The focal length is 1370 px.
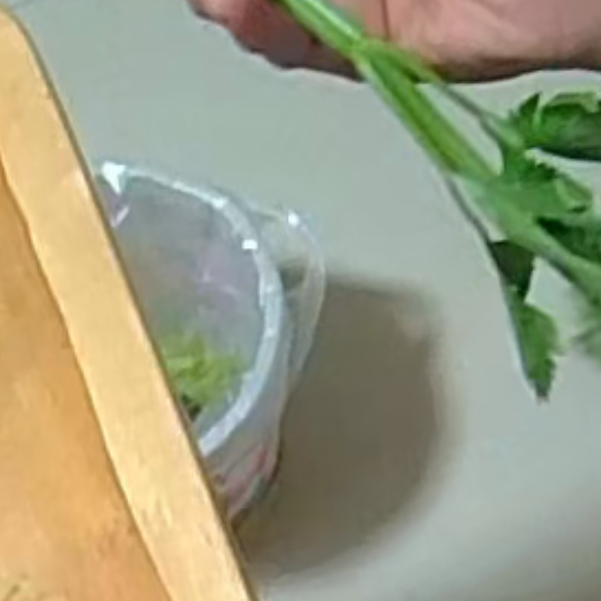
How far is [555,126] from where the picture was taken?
0.353 meters

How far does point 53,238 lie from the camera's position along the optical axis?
369 mm

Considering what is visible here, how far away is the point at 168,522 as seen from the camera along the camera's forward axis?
1.082ft

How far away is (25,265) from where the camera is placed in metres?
0.364

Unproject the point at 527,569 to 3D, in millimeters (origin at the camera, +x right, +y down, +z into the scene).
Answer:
(181, 214, 1085)

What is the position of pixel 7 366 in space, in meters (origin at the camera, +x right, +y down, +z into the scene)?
(-0.074, 0.017, 0.351)

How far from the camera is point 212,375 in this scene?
3.499 ft

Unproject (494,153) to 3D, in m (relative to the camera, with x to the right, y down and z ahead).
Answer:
(0.051, -0.039, 0.359)

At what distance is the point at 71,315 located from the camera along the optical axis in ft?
1.173

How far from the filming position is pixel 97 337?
13.96 inches

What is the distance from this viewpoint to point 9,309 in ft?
1.177

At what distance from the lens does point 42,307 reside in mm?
358
